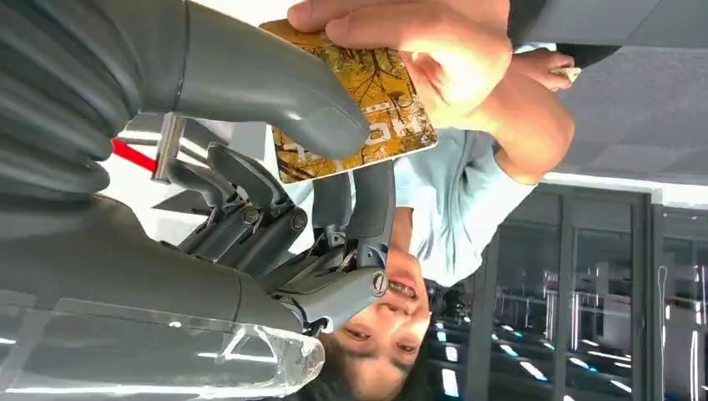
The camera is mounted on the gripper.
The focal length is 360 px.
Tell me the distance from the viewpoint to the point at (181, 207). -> 102.7 cm
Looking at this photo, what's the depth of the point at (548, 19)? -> 47.3 cm
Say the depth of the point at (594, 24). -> 46.6 cm
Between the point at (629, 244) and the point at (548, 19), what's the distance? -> 350.6 cm
